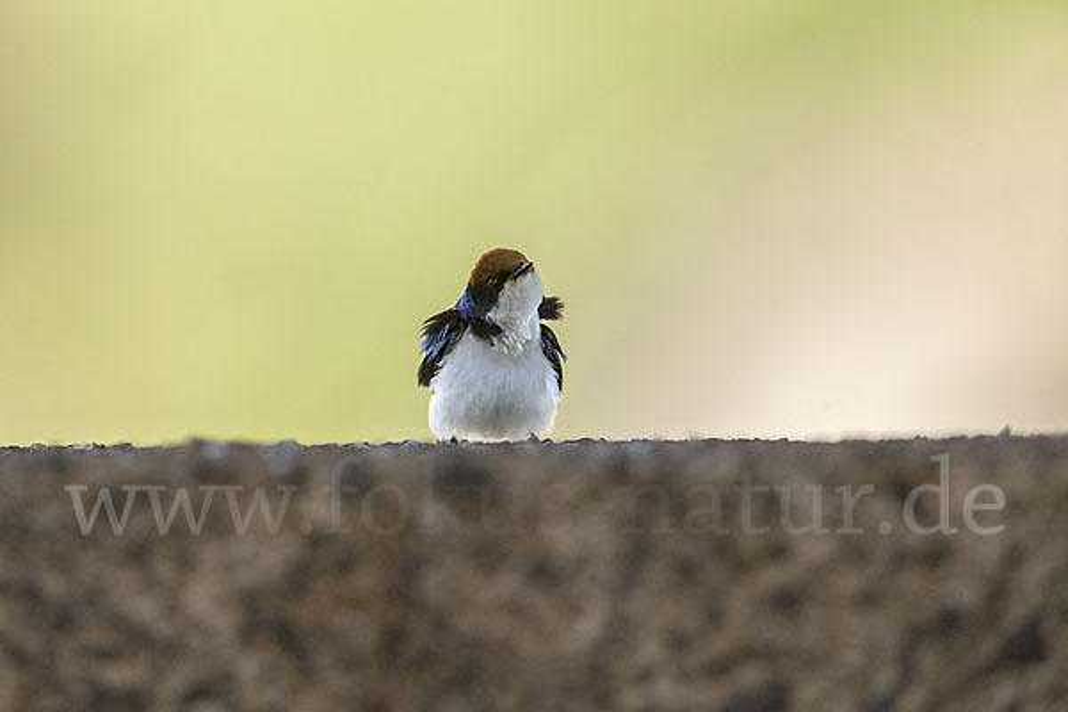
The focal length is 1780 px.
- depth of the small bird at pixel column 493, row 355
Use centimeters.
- About 69.0cm
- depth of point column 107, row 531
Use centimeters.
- About 38.1cm
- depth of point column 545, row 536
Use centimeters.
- About 38.0cm
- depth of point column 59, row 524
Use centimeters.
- About 38.2cm
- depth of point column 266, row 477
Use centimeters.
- About 38.1cm
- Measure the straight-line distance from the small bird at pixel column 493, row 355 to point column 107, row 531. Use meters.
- About 0.321m
